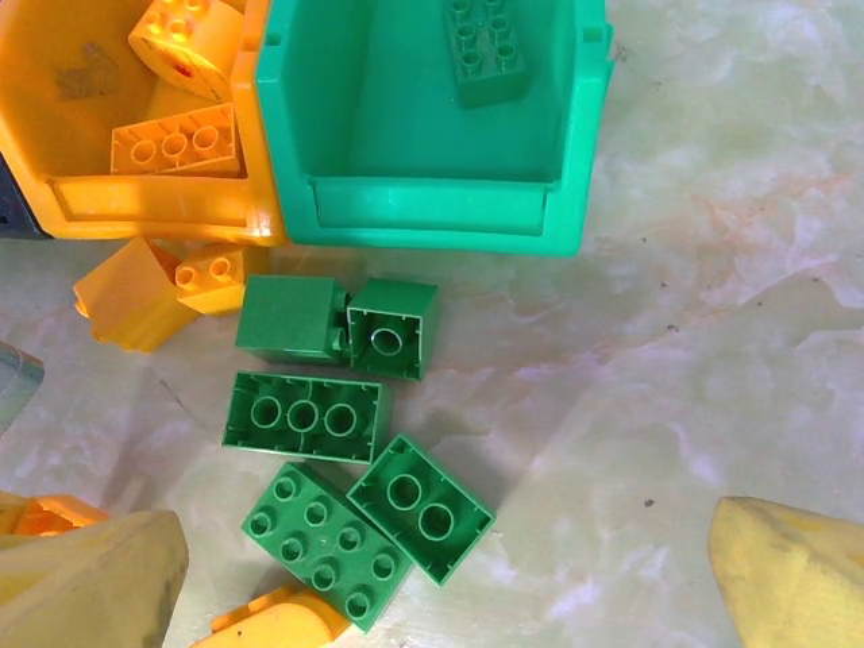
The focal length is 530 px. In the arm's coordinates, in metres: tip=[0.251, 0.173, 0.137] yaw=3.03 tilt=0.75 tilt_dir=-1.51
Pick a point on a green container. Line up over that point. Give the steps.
Green container: pixel (432, 215)
Where the gripper would land: (492, 509)
Gap right in the picture ≈ -0.017 m
Gap up in the picture ≈ 0.112 m
Picture right, in the arm's axes = (cos(yaw), sin(yaw)) = (cos(3.03), sin(3.03)) = (-0.994, 0.111)
Picture up, in the arm's axes = (-sin(yaw), cos(yaw)) = (-0.111, -0.994)
Move = gap right · picture right + gap up · picture up = -0.017 · (-0.994, 0.111) + 0.112 · (-0.111, -0.994) = (0.004, -0.113) m
Target = tip + move = (0.251, 0.173) + (0.004, -0.113) = (0.255, 0.060) m
Length of the move = √(0.004² + (-0.113)²) = 0.113 m
Lined up to begin with (within 0.02 m)? 0.113 ≥ 0.02, so no
